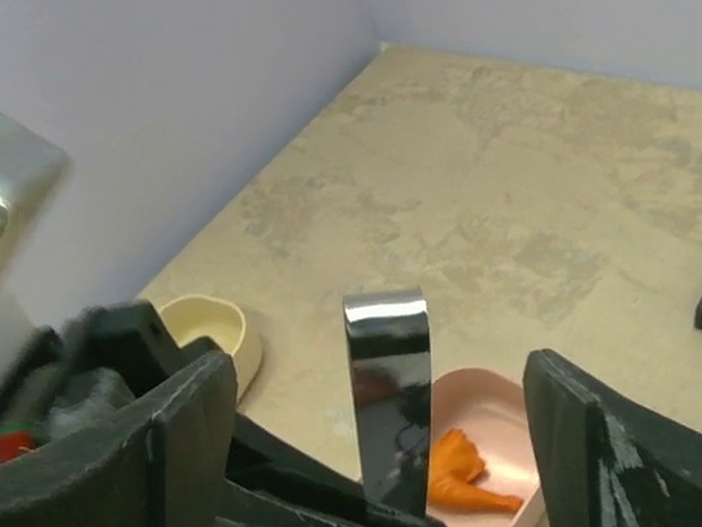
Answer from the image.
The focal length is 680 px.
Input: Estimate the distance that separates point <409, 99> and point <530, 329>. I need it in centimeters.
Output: about 34.7 cm
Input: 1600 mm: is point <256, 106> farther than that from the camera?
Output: nope
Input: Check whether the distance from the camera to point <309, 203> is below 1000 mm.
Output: yep
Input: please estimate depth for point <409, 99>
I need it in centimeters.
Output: about 75.3 cm
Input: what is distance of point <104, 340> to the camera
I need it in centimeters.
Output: about 17.2 cm
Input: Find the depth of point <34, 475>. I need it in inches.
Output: about 3.2 in
